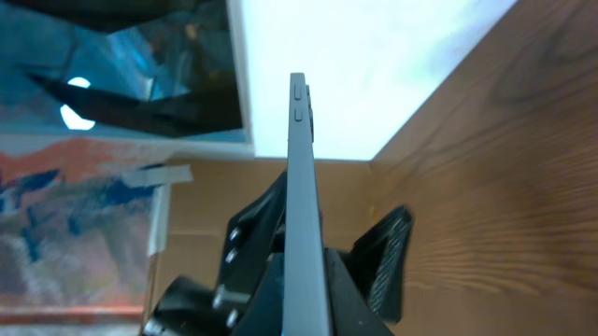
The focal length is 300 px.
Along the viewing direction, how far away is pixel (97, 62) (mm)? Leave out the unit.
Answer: 672
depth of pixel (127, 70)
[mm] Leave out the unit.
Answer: 697
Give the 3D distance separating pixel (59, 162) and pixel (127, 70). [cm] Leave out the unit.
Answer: 36.7
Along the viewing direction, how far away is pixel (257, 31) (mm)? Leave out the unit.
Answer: 453
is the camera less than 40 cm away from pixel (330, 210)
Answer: No.
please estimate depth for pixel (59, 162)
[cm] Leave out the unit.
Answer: 83.2
